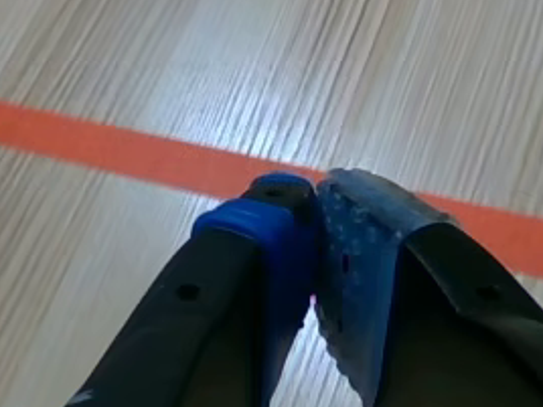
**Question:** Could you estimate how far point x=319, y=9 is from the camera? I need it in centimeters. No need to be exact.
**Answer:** Around 33 cm

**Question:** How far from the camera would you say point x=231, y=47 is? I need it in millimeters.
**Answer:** Around 330 mm

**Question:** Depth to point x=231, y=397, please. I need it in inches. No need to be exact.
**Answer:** Around 4 in

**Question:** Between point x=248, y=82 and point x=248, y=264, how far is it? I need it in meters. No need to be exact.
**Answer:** Around 0.23 m

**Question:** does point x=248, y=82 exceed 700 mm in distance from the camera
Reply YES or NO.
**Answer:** NO

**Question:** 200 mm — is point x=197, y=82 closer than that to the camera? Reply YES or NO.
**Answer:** NO

